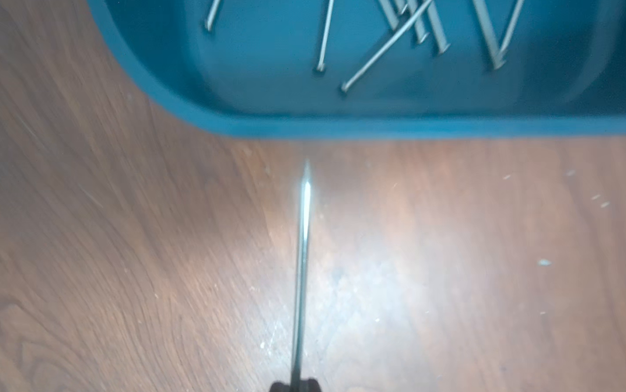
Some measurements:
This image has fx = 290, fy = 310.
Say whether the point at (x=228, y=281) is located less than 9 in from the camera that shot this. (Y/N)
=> Y.
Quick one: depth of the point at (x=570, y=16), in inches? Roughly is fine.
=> 6 in.
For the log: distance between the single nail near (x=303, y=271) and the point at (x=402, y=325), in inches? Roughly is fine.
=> 3 in.
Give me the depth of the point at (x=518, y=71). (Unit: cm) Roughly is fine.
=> 16 cm.
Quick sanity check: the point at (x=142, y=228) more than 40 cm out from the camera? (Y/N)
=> N.
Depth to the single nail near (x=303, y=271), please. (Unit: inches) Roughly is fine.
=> 7 in.
